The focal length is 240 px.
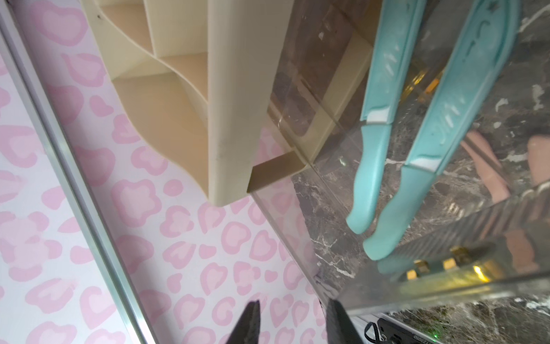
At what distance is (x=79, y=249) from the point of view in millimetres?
436

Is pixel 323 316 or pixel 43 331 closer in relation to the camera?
pixel 43 331

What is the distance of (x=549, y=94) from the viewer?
0.18 meters

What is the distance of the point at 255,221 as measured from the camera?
0.59m

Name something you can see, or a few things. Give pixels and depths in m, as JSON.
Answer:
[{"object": "pink knives", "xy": [540, 159], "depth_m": 0.193}]

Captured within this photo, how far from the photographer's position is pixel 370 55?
0.14 meters

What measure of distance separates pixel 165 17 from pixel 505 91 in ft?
0.92

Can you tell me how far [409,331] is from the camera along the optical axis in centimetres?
40.0

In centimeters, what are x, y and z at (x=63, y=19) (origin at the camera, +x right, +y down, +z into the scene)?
(-36.8, -24.9, 45.0)

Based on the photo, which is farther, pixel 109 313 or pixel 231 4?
pixel 109 313

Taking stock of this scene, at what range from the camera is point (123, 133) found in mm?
479

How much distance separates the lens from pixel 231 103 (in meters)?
0.12

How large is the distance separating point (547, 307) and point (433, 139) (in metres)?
0.27

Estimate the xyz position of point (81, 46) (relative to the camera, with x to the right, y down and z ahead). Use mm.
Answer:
(-347, -210, 459)

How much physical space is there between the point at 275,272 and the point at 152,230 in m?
0.30

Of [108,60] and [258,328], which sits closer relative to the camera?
[258,328]

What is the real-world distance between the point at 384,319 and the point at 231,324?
0.34 metres

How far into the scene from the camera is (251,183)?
195mm
